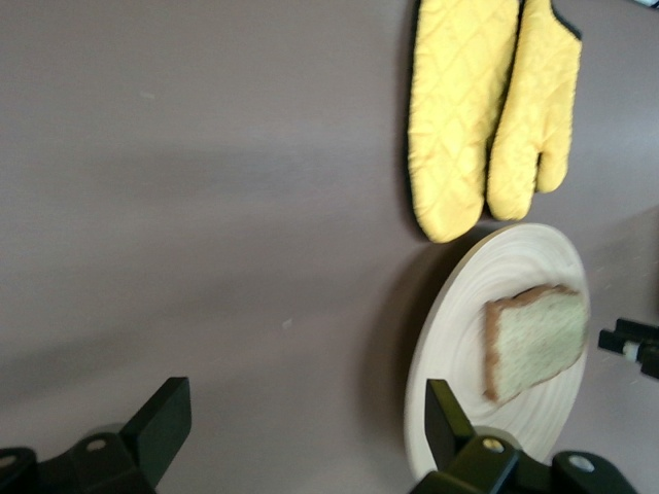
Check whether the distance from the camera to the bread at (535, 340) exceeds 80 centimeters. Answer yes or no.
No.
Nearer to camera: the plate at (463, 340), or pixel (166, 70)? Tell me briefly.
Looks like pixel (166, 70).
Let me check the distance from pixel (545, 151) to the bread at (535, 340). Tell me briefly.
approx 20.7 centimeters
